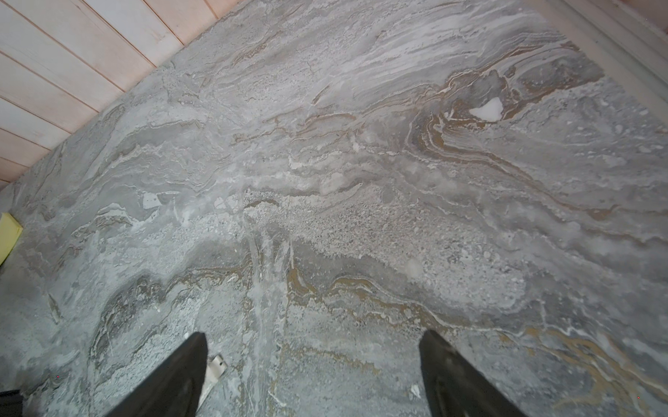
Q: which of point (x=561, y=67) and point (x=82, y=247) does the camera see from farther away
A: Point (x=82, y=247)
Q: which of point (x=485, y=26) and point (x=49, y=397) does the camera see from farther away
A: Point (x=49, y=397)
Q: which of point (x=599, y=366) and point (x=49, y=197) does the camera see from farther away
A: Point (x=49, y=197)
